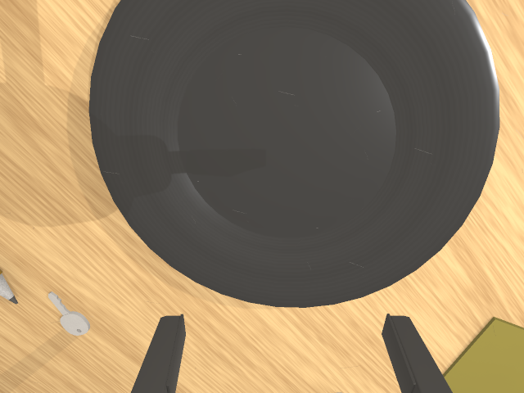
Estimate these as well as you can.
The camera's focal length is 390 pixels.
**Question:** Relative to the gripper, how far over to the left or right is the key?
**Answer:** 15.9 centimeters left.

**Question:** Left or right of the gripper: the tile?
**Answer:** Right.

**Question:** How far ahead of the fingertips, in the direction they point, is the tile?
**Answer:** 9.3 centimeters.

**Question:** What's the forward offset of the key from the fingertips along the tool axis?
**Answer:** 13.9 centimeters.

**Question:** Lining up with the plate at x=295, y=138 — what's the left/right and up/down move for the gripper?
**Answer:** 1.4 centimeters right, 0.6 centimeters up.

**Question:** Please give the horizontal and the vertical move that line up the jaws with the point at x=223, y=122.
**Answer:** 2.7 centimeters left, 1.4 centimeters up.

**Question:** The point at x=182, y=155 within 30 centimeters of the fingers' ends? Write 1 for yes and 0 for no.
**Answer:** 1

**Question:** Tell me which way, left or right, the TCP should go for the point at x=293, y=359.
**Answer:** Right.

